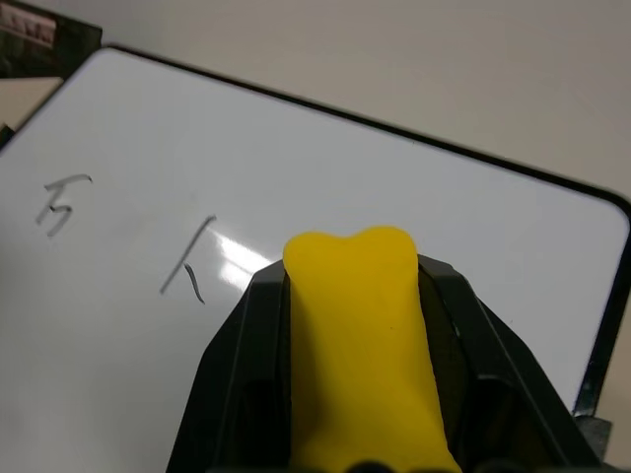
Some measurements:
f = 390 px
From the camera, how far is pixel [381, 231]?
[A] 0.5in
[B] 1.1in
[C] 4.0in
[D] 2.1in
[C] 4.0in
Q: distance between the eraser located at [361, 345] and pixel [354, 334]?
0.1in
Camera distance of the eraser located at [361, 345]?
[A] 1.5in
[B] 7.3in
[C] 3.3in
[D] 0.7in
[C] 3.3in
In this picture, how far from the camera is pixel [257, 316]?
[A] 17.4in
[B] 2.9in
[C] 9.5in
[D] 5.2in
[B] 2.9in
